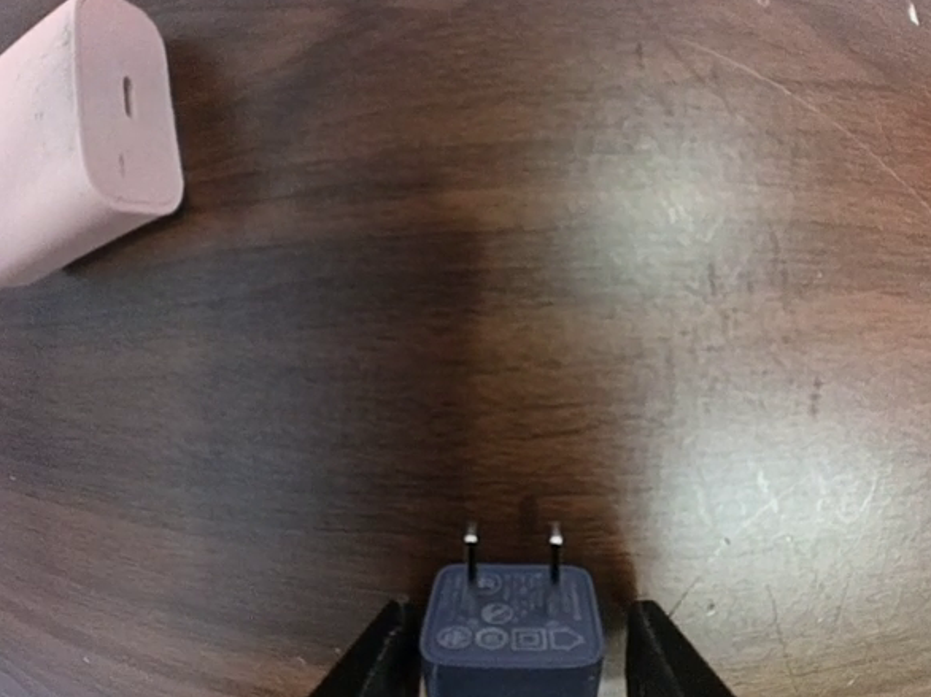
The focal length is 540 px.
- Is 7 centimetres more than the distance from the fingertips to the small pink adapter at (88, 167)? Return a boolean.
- false
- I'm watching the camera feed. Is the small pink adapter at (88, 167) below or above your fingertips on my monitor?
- above
